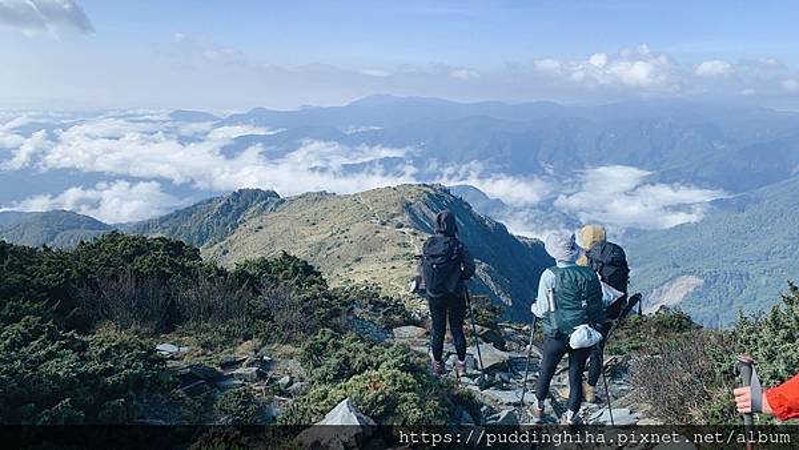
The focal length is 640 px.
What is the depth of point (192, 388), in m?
8.10
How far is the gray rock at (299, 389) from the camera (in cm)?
832.4
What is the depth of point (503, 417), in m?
7.46
